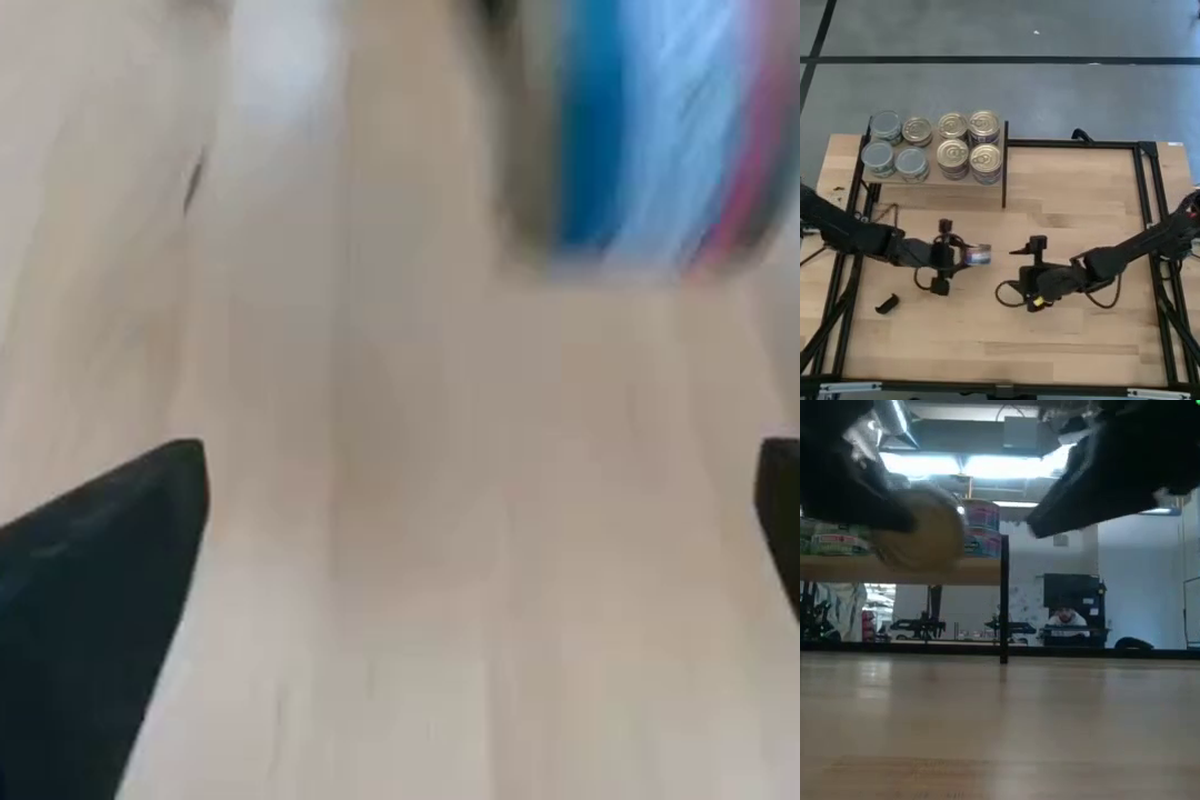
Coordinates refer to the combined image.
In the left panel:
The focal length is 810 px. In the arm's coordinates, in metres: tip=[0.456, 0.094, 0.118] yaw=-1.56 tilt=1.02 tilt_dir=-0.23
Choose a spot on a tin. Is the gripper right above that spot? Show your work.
Tin: pixel (651, 81)
Spot straight below the gripper: (275, 686)
Gap right in the image ≈ 0.019 m
Gap up in the image ≈ 0.059 m
Image right, in the arm's axes = (cos(yaw), sin(yaw)) = (cos(-1.56), sin(-1.56)) = (0.011, -1.000)
Image up, in the arm's axes = (-sin(yaw), cos(yaw)) = (1.000, 0.011)
Move = gap right · image right + gap up · image up = 0.019 · (0.011, -1.000) + 0.059 · (1.000, 0.011) = (0.059, -0.018) m
New position = tip + move = (0.456, 0.094) + (0.059, -0.018) = (0.515, 0.076) m
Length of the move = √(0.059² + (-0.018)²) = 0.062 m
Lined up (within 0.02 m)? 0.062 ≥ 0.02, so no
